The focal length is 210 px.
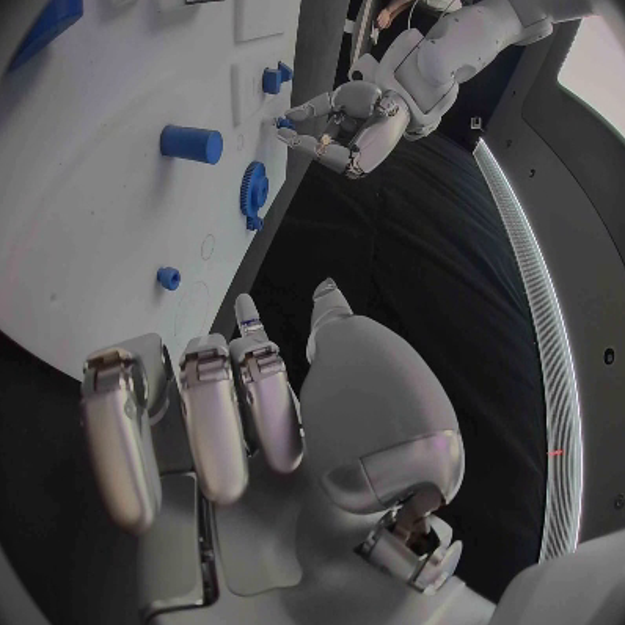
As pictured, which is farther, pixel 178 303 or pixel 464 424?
pixel 464 424

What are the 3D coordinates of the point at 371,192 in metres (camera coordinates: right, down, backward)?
(0.359, -0.589, -1.184)

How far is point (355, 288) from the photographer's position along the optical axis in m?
0.885

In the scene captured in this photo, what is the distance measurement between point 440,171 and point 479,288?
3.502 feet

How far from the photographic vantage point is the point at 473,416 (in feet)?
2.366

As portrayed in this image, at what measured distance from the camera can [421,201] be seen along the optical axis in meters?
1.269

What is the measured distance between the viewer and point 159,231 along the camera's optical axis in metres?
0.118

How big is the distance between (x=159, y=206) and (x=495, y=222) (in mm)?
2286

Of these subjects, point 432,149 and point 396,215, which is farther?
point 432,149

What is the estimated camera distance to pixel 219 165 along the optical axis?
0.170 meters

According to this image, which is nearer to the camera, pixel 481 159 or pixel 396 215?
pixel 396 215

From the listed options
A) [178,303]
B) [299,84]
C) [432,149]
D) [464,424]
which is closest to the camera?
[178,303]

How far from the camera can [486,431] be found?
0.697m

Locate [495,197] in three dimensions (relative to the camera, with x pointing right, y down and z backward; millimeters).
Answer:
(1932, -984, -1606)

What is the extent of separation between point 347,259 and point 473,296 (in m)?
0.768

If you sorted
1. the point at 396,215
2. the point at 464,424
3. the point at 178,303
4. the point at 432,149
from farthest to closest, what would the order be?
the point at 432,149, the point at 396,215, the point at 464,424, the point at 178,303

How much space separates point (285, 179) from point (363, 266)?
603 millimetres

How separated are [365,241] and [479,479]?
3.379 ft

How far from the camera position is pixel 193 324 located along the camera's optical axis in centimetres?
20.8

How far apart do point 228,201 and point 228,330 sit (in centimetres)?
17.7

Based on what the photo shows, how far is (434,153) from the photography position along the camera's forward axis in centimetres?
172.9

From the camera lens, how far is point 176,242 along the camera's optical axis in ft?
0.467

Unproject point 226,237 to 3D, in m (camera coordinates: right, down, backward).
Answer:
(-0.102, -0.072, -0.235)
